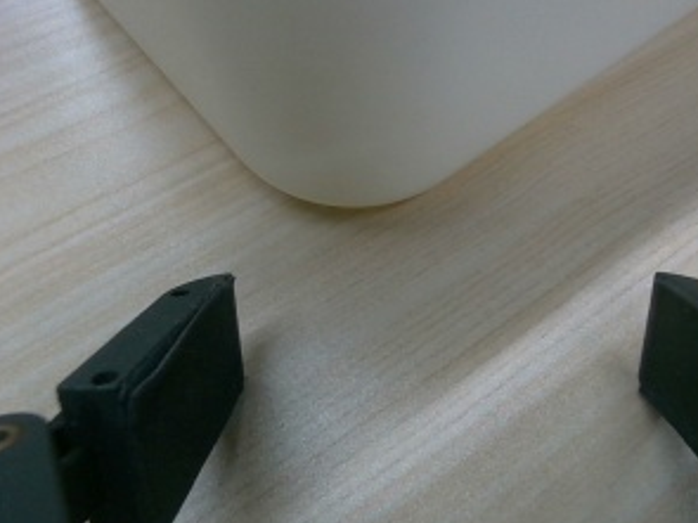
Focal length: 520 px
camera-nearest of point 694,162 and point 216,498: Point 216,498.
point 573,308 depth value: 0.11 m.
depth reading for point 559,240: 0.12 m.
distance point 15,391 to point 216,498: 0.05 m.
